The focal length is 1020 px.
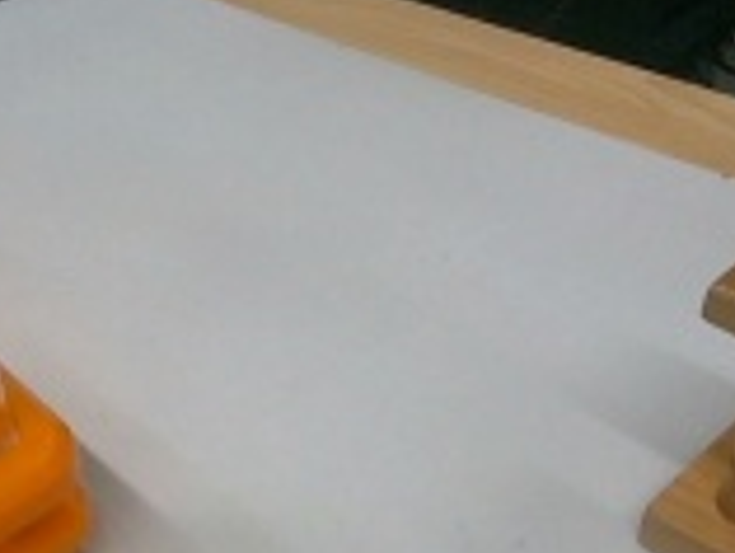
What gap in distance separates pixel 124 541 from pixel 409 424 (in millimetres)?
92

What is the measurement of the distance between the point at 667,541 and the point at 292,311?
0.480ft

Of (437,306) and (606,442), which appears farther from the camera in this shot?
(437,306)

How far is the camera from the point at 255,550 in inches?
10.62

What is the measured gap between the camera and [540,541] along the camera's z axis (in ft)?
0.89

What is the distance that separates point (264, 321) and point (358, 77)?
0.600 ft

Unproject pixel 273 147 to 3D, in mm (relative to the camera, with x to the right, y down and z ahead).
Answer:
(-41, -54, 443)

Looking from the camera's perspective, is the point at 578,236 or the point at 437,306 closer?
the point at 437,306

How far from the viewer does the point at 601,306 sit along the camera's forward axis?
0.35m

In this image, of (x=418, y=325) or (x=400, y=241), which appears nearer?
(x=418, y=325)

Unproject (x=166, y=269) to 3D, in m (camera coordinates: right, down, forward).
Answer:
(-0.075, -0.002, 0.374)

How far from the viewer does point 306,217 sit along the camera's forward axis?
398 mm

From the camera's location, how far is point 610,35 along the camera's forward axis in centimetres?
167.6

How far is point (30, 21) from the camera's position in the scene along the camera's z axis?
56.1 cm

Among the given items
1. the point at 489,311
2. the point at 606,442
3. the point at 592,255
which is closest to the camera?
the point at 606,442

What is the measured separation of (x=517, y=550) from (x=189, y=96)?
0.29m

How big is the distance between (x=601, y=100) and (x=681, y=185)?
0.11 meters

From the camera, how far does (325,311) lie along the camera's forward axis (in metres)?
0.35

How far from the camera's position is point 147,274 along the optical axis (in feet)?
1.22

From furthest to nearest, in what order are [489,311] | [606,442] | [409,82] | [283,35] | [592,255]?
[283,35]
[409,82]
[592,255]
[489,311]
[606,442]

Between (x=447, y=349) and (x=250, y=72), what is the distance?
221 millimetres

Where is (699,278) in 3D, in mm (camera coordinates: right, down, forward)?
(111, 2, 363)

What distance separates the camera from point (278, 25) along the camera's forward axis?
542mm
